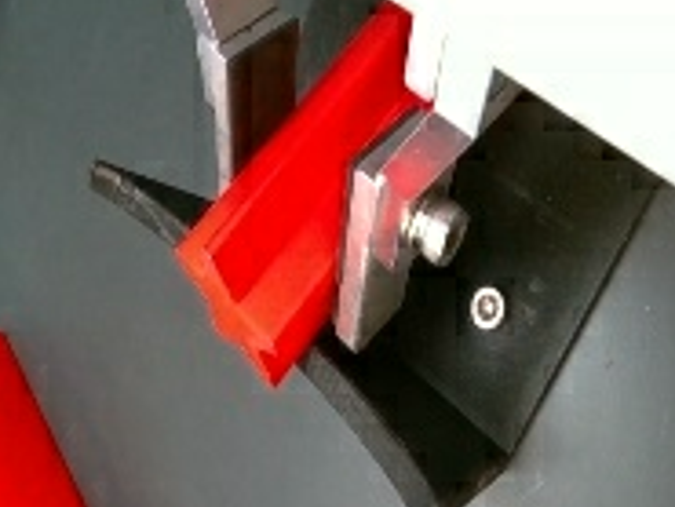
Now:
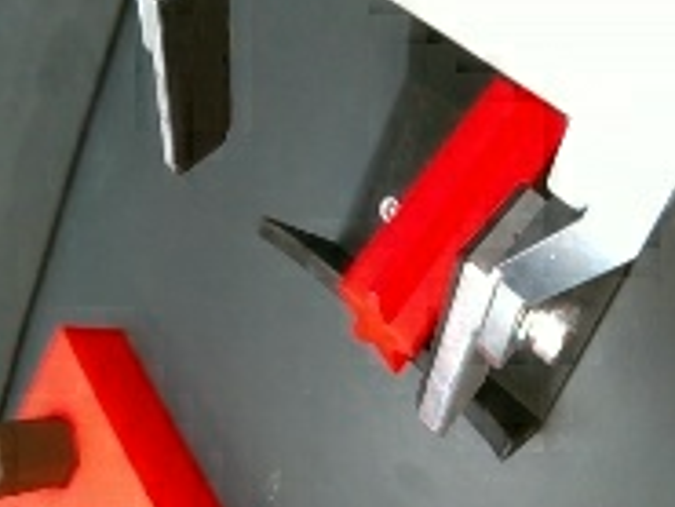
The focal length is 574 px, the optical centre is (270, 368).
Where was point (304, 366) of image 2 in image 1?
[203, 376]
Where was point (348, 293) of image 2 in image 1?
[185, 259]
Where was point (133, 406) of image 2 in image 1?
[0, 429]
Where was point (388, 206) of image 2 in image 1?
hidden
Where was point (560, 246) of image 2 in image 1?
moved
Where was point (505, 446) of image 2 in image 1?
out of view
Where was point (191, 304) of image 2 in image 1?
[76, 299]
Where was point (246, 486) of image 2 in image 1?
out of view
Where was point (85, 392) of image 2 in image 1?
out of view
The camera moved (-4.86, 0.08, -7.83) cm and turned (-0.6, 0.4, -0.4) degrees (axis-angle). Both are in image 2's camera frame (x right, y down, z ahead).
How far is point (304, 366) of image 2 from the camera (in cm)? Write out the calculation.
Match in image 1: (203, 376)
Lens distortion: small
Corrected for the turn = (203, 376) rotated by (0.6, -0.4, 0.4) degrees = (199, 370)
Disparity in x = 199 − 304 = -105 px
Pixels from centre = 199 − 270 = -71 px
Depth = (focal length × move right − pixels from centre × move ahead) / disparity = (574 × (-4.86) − (-71) × (-7.83)) / (-105) = (-2789.64 − 555.93) / (-105) = -3345.57 / (-105) = 31.9 cm
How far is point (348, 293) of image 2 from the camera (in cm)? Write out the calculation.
Match in image 1: (185, 259)
Lens distortion: small, but non-square pixels can throw off triangulation
Estimated depth ≈ 21.2 cm
